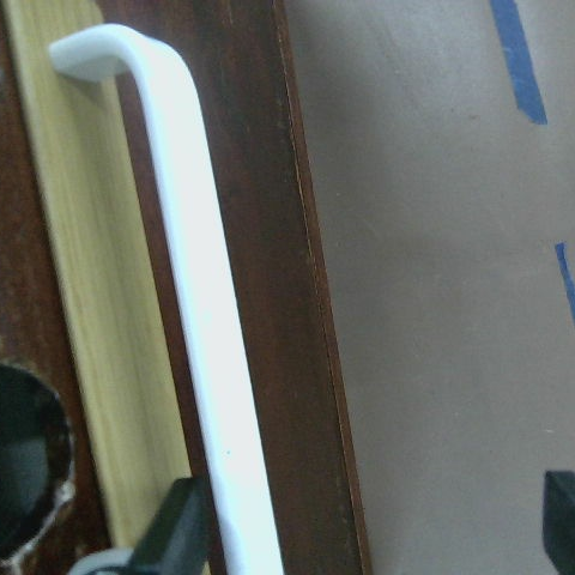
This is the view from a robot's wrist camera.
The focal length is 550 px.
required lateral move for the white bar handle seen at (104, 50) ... Left
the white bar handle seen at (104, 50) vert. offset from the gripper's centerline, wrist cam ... 115 mm up
